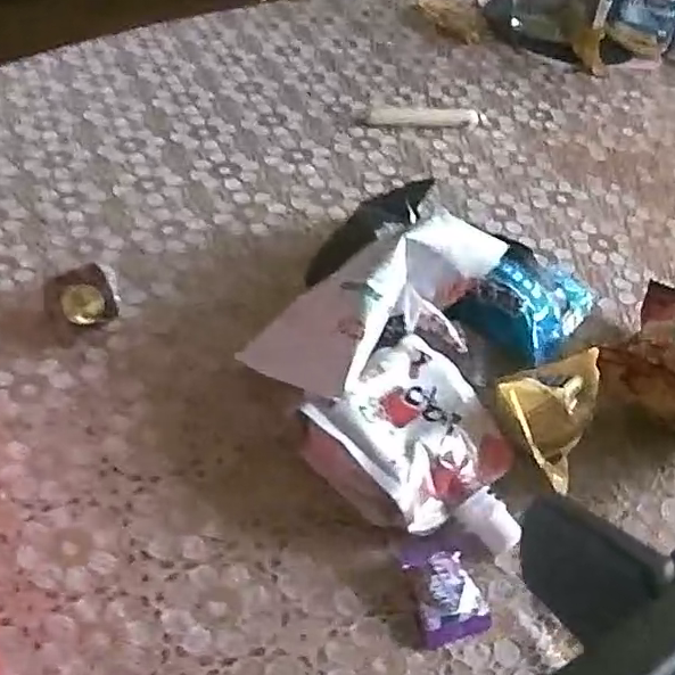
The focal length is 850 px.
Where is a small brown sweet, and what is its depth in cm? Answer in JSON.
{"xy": [84, 303], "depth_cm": 41.2}
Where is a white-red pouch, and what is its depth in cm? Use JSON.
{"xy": [408, 426], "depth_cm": 35.0}
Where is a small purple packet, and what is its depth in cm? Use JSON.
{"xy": [445, 592], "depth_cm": 31.6}
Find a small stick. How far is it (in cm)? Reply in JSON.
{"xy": [424, 117], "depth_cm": 57.5}
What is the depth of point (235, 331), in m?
0.431
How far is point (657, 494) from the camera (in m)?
0.360
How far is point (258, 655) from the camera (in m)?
0.308
